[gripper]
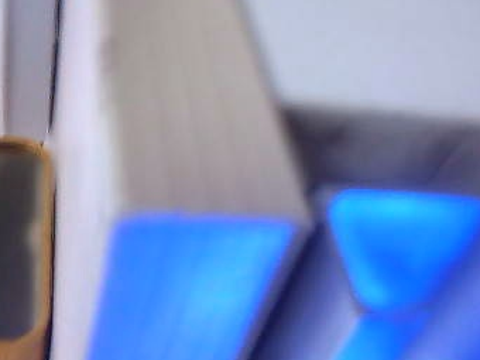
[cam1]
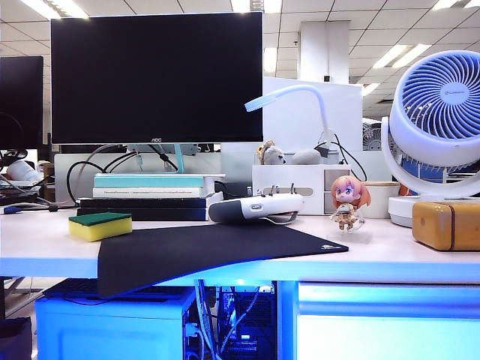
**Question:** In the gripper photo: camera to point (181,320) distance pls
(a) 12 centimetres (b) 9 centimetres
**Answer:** (b) 9 centimetres

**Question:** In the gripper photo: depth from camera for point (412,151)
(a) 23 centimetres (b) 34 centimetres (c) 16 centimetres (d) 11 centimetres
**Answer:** (d) 11 centimetres

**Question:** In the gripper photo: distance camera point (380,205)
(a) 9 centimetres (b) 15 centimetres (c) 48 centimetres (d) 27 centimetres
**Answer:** (a) 9 centimetres

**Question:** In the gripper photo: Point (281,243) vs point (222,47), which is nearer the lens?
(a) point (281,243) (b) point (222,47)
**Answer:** (a) point (281,243)

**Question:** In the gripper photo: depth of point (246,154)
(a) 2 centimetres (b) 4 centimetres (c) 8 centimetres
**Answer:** (c) 8 centimetres

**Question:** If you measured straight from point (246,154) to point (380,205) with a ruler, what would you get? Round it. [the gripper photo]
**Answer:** 2 centimetres

